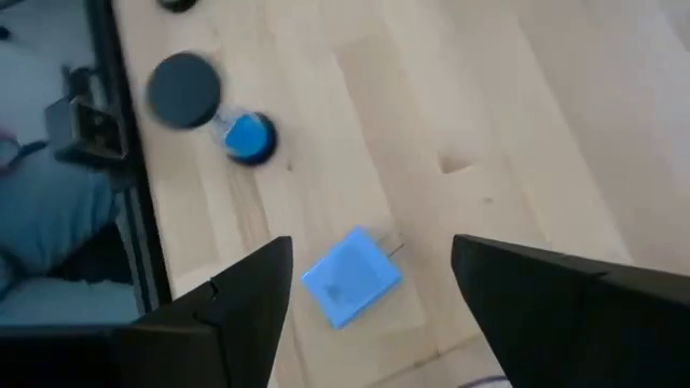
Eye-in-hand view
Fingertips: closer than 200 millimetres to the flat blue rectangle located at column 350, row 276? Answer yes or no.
yes

